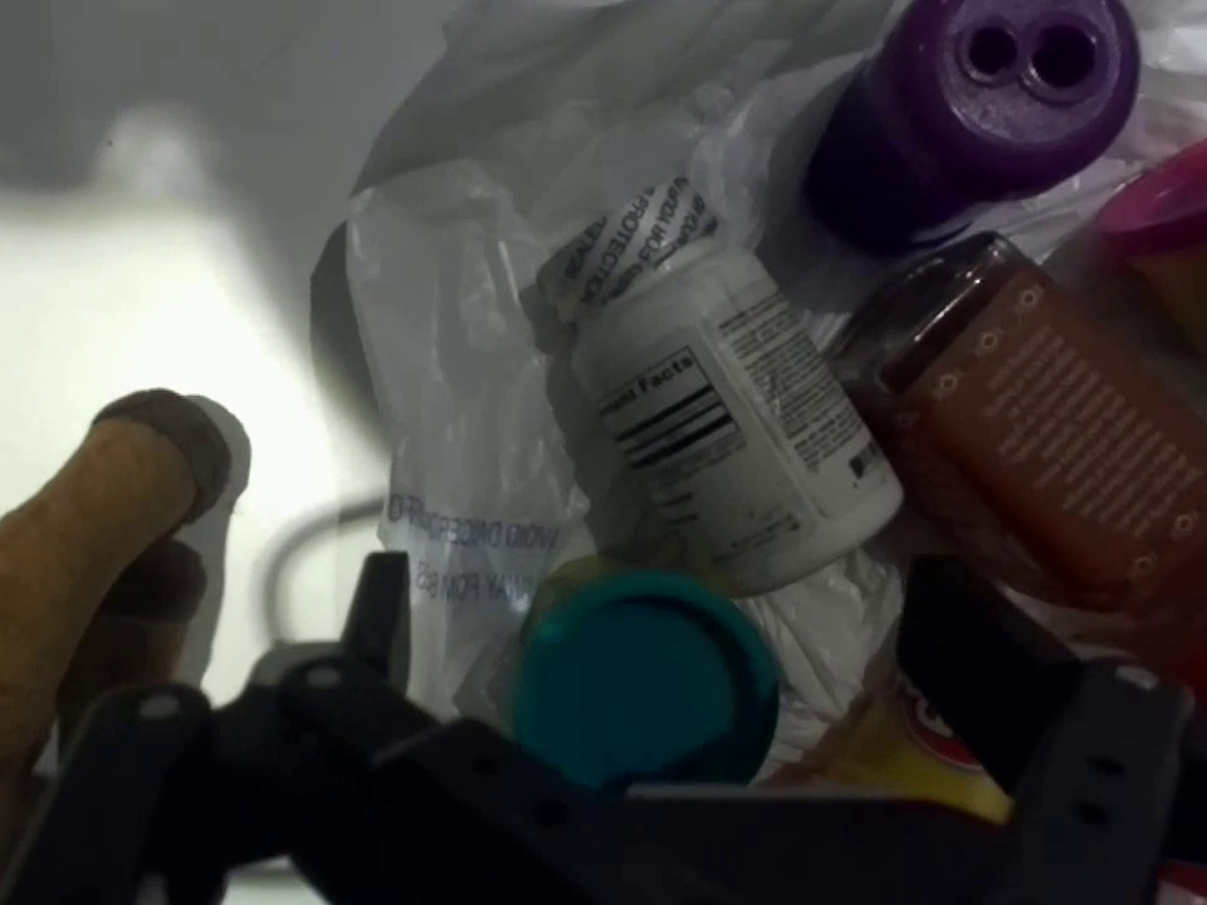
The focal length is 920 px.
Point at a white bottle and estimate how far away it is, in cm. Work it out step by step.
Position in the image: (744, 429)
Endpoints: (604, 217), (823, 565)
Size in pixels = √((823 - 604)² + (565 - 217)²) = 411 px
True size ≈ 8.2 cm
Depth = focal length · true size / size in pixels = 920 · 8.2 / 411 = 18.4 cm
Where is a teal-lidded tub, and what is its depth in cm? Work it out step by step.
Position in the image: (646, 678)
Endpoints: (512, 680), (778, 680)
Size in pixels = 778 - 512 = 266 px
True size ≈ 5.1 cm
Depth = focal length · true size / size in pixels = 920 · 5.1 / 266 = 17.6 cm
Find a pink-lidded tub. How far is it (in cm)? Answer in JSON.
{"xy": [1203, 239], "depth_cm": 19.4}
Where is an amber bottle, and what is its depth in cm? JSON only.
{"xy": [1071, 429], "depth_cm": 18.7}
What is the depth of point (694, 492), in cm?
18.8
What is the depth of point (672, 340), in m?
0.184
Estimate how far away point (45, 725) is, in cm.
17.5
